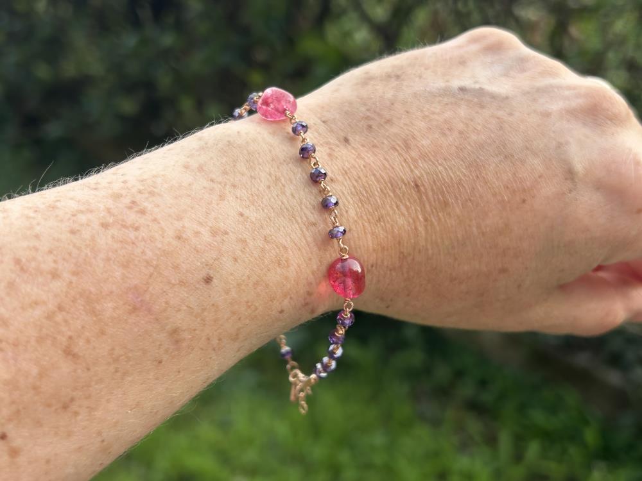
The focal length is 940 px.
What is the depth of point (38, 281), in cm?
20.1
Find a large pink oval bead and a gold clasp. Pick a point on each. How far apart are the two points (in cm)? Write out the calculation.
Large pink oval bead: pixel (347, 278), depth ≈ 23.3 cm
Gold clasp: pixel (300, 388), depth ≈ 25.1 cm
Difference in the image plane ≈ 3.3 cm
Depth difference = 25.1 - 23.3 = 1.8 cm
Straight-line distance = √(difference in the image plane² + depth difference²) = √(3.3² + 1.8²) = 3.8 cm
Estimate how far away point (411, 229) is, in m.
0.25
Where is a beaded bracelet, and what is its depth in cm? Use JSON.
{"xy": [338, 271], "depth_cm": 23.3}
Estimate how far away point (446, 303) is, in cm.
25.8
